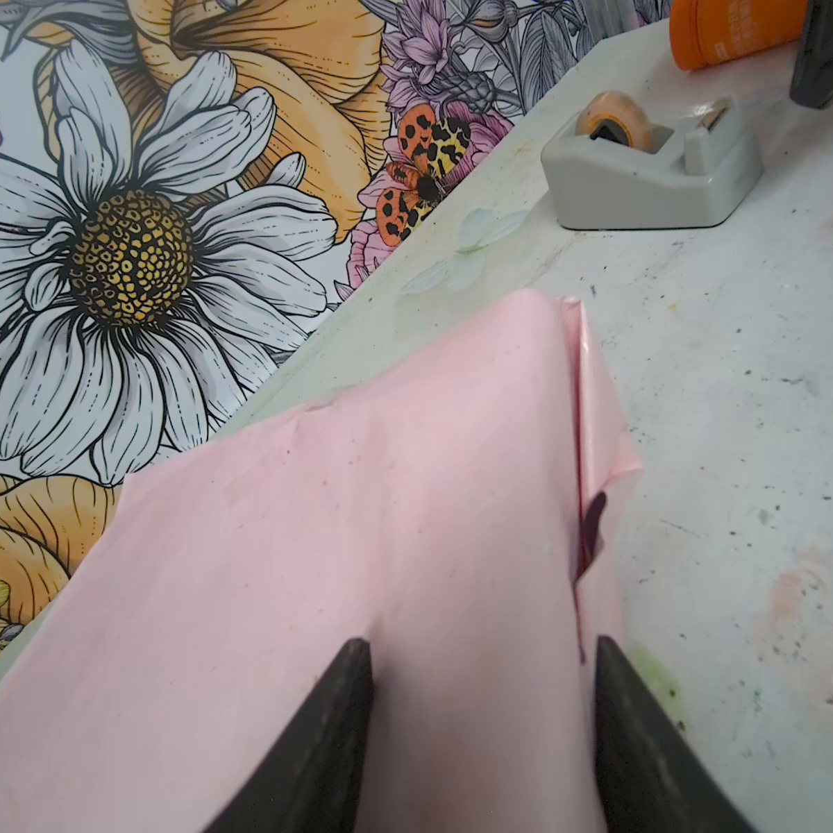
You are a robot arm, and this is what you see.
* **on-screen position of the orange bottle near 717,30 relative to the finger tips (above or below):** above
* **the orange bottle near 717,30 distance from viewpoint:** 0.329 meters
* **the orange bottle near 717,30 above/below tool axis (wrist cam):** up: 0.158 meters
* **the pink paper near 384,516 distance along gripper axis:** 0.029 meters
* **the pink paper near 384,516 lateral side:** left
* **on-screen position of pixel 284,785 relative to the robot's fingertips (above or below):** below
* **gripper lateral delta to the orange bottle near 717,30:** right: 0.172 meters
